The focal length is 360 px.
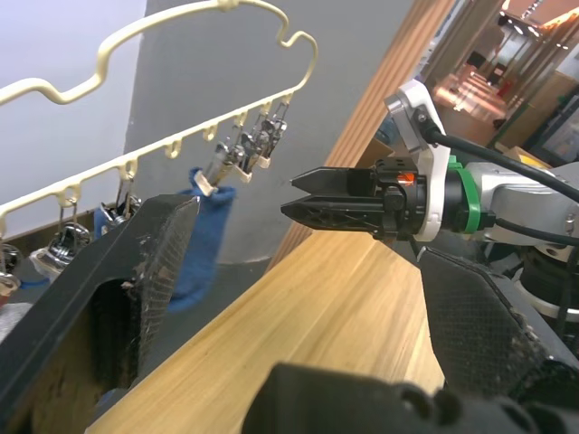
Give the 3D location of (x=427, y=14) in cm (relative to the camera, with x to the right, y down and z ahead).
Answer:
(18.7, -27.3, 46.8)

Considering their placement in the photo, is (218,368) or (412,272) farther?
(412,272)

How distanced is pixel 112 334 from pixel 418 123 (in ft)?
0.664

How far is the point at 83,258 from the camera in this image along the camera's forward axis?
0.063m

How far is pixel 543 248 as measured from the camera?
0.249 m

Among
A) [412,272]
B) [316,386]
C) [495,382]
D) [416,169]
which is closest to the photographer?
[316,386]

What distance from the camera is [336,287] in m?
0.559

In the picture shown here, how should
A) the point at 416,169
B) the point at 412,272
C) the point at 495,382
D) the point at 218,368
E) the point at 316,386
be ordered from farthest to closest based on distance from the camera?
the point at 412,272 → the point at 218,368 → the point at 416,169 → the point at 495,382 → the point at 316,386

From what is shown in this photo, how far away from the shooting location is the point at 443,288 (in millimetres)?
89

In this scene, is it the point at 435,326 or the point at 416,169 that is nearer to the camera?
the point at 435,326

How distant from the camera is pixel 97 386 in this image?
0.063m

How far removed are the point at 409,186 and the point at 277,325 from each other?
1.020ft

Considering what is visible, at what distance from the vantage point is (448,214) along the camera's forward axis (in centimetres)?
24.4

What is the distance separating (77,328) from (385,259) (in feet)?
2.057

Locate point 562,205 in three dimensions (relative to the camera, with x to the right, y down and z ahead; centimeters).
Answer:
(17.5, -0.8, 22.3)

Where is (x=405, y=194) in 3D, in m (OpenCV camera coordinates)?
(0.079, -0.016, 0.236)

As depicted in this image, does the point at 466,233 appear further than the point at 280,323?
No

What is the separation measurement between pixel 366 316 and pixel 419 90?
1.260 ft

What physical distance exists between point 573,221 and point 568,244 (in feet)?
0.053

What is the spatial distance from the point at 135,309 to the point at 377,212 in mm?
203

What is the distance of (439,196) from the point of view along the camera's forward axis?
23.3cm

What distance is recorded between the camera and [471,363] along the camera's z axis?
0.074 meters

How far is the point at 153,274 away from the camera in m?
0.064
